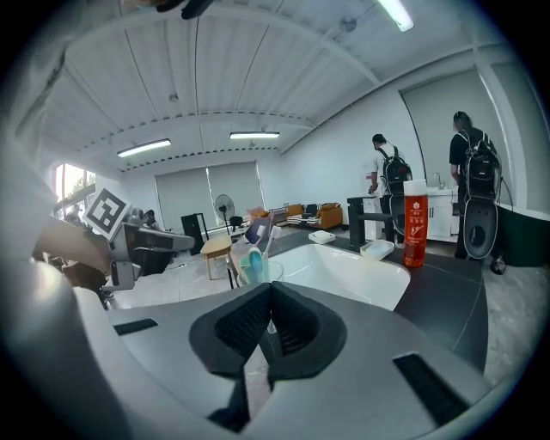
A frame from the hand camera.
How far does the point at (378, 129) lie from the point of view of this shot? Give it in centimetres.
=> 174.1 cm
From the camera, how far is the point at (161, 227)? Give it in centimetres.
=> 335.7 cm
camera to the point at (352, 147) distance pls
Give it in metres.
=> 2.326 m
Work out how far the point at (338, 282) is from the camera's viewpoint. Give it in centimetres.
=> 42.1 cm
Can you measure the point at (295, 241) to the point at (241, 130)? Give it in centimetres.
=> 337.6 cm
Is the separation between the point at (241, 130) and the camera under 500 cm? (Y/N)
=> Y
